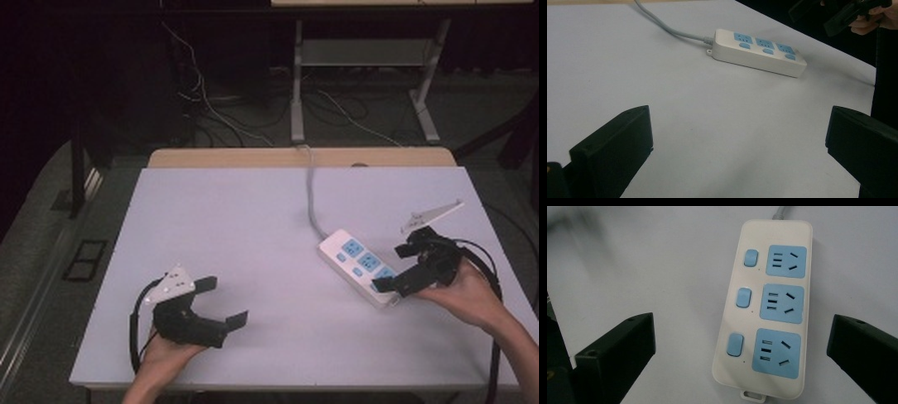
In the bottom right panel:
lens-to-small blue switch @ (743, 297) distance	16 cm
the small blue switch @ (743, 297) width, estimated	1 cm
